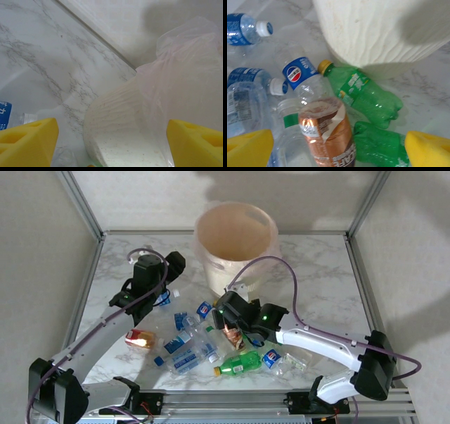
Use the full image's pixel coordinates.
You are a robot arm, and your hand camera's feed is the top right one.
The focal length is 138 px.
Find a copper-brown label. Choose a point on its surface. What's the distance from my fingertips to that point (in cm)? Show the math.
Where the fingertips would meet: pixel (339, 137), depth ≈ 9.3 cm
Copper-brown label: pixel (328, 135), depth ≈ 15.7 cm
Ahead = object depth - fingertip depth = 15.7 - 9.3 = 6.4 cm
Right of the fingertips ≈ -1.2 cm
Down from the fingertips ≈ 2.3 cm
Distance = √(ahead² + right² + down²) = √(6.4² + (-1.2)² + 2.3²) = 6.9 cm
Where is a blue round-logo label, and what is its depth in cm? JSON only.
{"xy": [299, 73], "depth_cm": 23.5}
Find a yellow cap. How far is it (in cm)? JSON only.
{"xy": [325, 66], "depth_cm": 25.1}
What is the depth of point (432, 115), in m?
0.260
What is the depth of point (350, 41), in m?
0.173
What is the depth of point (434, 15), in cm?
9.9
